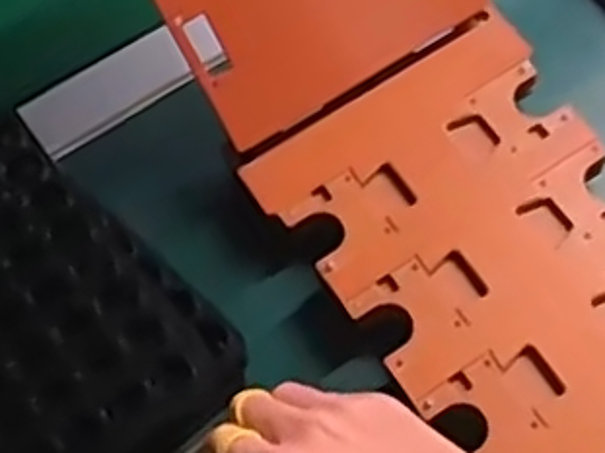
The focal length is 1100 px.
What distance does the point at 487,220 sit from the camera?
54.9 centimetres

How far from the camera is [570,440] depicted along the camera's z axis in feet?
1.642

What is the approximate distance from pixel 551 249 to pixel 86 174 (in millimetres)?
262

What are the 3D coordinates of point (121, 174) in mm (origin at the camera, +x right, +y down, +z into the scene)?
(-100, -29, 622)

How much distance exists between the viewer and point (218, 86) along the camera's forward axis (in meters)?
0.555

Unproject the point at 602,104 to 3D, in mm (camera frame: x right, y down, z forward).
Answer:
(174, -71, 629)

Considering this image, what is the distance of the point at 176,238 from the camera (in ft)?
1.951

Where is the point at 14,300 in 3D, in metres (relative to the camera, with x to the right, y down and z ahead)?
(-0.140, 0.036, 0.556)

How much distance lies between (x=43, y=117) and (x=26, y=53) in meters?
0.476

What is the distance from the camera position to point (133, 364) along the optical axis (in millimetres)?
535

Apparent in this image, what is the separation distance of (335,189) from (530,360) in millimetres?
132

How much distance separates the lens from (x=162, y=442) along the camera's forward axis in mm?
525

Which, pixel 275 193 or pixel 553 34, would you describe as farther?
pixel 553 34

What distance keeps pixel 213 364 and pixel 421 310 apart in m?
0.103

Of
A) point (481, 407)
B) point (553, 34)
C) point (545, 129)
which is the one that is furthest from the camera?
point (553, 34)

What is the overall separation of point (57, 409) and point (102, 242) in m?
0.086

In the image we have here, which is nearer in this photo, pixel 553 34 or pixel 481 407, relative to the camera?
pixel 481 407

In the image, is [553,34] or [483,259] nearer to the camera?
[483,259]

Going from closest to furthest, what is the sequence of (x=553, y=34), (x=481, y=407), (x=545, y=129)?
(x=481, y=407)
(x=545, y=129)
(x=553, y=34)

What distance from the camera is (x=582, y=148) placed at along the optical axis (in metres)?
0.557

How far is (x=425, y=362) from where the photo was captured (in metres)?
0.526

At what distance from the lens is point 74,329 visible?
1.795ft

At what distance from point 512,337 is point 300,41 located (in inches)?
7.20
